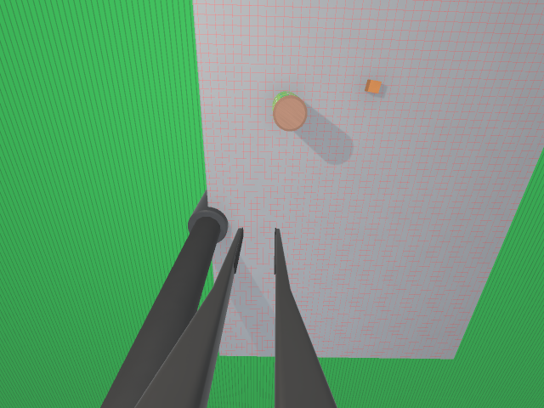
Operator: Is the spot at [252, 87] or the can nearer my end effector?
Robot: can
